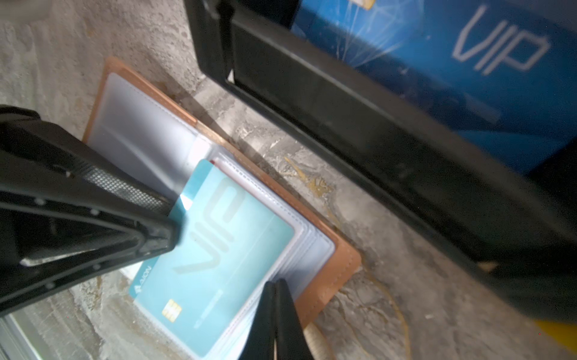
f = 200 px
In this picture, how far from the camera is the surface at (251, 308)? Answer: 9.9 cm
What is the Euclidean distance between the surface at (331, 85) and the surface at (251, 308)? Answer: 9.9 cm
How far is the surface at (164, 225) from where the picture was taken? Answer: 9.4 cm
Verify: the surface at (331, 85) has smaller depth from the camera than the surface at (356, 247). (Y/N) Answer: Y
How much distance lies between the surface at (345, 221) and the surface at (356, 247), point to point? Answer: 1.2 cm
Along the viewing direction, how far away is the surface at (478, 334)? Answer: 8.0 cm
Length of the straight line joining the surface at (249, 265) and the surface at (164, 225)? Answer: 4.4 cm
